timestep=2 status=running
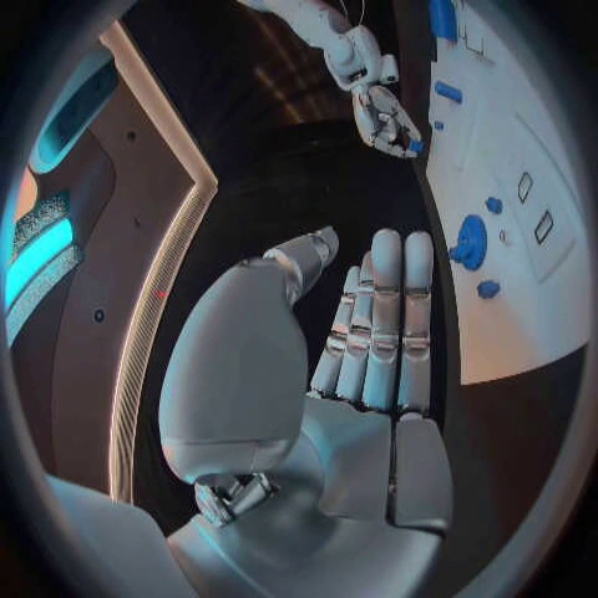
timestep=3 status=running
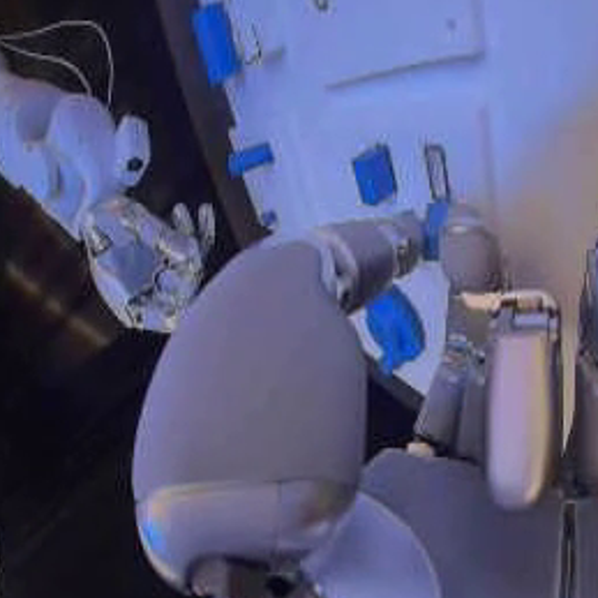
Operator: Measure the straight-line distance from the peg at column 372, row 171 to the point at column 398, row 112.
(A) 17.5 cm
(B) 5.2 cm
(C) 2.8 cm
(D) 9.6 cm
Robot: (C) 2.8 cm
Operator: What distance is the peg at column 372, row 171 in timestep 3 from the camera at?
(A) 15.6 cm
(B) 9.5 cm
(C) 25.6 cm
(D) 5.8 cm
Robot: (A) 15.6 cm
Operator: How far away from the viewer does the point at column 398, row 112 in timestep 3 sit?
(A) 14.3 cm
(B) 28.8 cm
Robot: (A) 14.3 cm
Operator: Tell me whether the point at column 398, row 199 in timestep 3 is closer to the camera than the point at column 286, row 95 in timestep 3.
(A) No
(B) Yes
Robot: (B) Yes
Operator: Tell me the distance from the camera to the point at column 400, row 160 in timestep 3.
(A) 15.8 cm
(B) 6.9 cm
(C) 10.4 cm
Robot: (A) 15.8 cm
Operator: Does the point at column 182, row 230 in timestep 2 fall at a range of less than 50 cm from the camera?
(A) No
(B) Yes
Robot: (A) No
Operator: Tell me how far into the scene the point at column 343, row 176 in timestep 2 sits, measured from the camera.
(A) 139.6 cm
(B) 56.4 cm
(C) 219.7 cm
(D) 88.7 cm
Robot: (D) 88.7 cm
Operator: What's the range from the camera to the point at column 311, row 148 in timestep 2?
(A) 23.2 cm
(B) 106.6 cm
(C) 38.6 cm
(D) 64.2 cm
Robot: (B) 106.6 cm
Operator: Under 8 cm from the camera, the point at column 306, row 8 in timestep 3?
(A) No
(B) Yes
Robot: (A) No
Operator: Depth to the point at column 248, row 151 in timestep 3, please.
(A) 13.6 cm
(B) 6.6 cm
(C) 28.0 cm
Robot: (C) 28.0 cm
